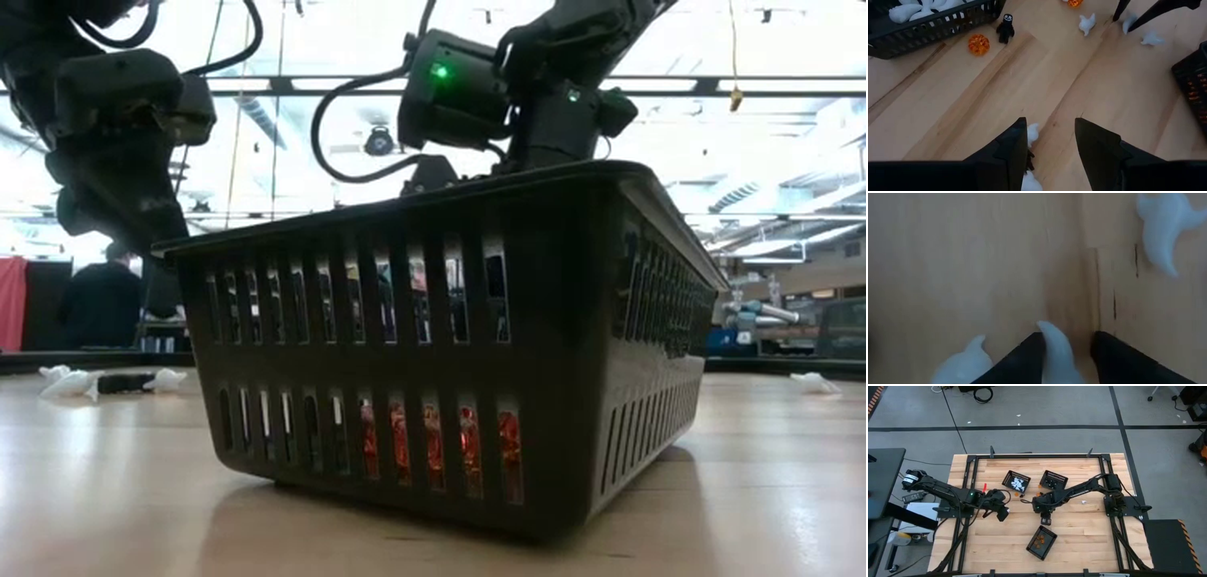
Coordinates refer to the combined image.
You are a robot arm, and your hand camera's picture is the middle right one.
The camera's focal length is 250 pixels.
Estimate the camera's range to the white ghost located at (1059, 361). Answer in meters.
0.092m.
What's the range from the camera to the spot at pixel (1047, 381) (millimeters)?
93mm.
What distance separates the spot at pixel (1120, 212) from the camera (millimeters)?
88mm.
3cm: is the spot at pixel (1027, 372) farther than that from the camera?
Yes.
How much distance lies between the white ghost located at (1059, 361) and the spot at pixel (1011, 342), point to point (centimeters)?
2.0cm.
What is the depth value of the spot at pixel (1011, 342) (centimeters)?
9.5cm.
